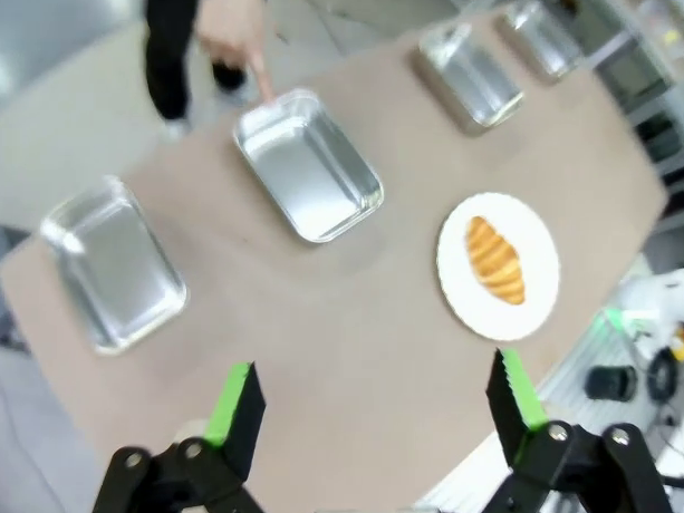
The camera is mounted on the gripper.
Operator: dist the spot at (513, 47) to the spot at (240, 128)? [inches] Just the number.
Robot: 23.1
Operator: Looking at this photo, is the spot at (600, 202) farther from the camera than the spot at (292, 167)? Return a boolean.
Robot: true
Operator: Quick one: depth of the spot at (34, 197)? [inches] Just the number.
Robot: 48.2
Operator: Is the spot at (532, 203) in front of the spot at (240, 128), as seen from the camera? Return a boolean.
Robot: false
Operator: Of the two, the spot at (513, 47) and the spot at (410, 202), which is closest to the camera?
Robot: spot at (410, 202)
